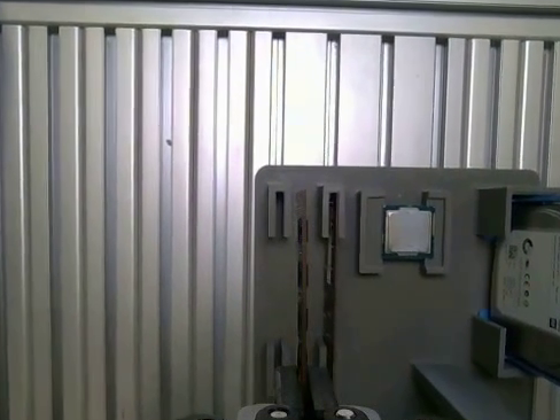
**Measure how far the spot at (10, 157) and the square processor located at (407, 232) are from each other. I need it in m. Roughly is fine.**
Best guess: 0.28 m.

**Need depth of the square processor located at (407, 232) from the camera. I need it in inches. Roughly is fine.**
Maybe 12 in.

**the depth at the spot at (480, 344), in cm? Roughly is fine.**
I'd estimate 32 cm.

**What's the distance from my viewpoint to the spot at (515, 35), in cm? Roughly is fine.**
The depth is 34 cm.

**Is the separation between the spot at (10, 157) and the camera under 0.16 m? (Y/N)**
N.

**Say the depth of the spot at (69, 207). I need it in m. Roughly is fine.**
Somewhere near 0.32 m.

